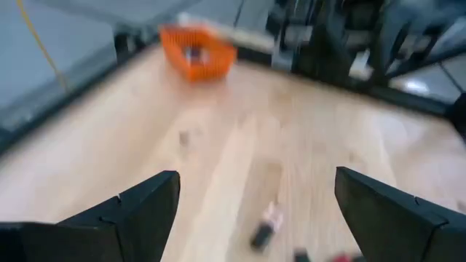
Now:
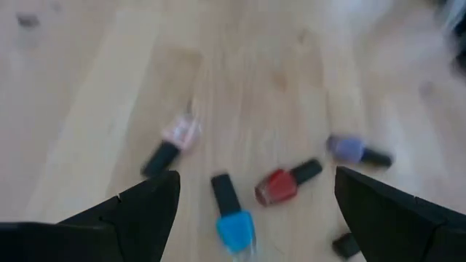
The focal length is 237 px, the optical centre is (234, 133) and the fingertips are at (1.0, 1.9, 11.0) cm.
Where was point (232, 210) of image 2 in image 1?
out of view
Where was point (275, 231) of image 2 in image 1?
out of view
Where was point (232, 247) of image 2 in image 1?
out of view
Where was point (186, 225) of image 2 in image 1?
out of view
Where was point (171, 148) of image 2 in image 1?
[266, 227]
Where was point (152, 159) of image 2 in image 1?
[256, 234]
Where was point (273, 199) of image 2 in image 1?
out of view
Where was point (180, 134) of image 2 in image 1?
[271, 218]
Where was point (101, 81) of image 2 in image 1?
[222, 179]
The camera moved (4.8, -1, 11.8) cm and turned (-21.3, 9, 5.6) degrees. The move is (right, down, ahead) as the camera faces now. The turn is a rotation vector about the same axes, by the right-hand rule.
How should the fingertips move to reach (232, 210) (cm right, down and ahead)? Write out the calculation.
In image 1: out of view, so can't triangulate
Depth ~ 16.9 cm
Right of the camera = (x - centre x) * depth / focal length = (232 - 234) * 16.9 / 237 = -0.1 cm
Down from the camera = (y - centre y) * depth / focal length = (210 - 133) * 16.9 / 237 = 5.5 cm
Offset = (right, down, depth) - fingertips = (-0.1, 5.5, 16.9) - (1.0, 1.9, 11.0) = (-1.1, 3.6, 5.9) cm
Would closing now pinch that exact spot? no
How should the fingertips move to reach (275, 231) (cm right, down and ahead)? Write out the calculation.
In image 1: out of view, so can't triangulate
Depth ~ 18.3 cm
Right of the camera = (x - centre x) * depth / focal length = (275 - 234) * 18.3 / 237 = 3.2 cm
Down from the camera = (y - centre y) * depth / focal length = (231 - 133) * 18.3 / 237 = 7.6 cm
Offset = (right, down, depth) - fingertips = (3.2, 7.6, 18.3) - (1.0, 1.9, 11.0) = (2.2, 5.7, 7.3) cm
Would closing now pinch that exact spot? no
